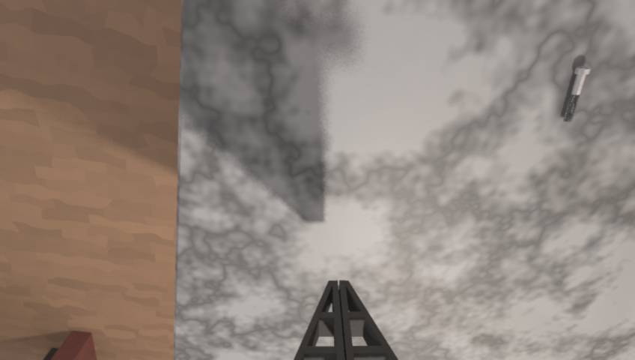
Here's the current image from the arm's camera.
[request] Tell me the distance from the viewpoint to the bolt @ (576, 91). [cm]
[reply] 12.1 cm.
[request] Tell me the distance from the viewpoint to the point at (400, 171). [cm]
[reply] 14.1 cm.
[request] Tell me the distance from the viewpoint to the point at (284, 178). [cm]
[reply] 14.1 cm.
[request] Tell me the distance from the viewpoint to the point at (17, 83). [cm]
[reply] 90.6 cm.
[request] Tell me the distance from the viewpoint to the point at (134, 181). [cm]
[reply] 108.4 cm.
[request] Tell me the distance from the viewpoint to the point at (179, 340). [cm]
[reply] 20.1 cm.
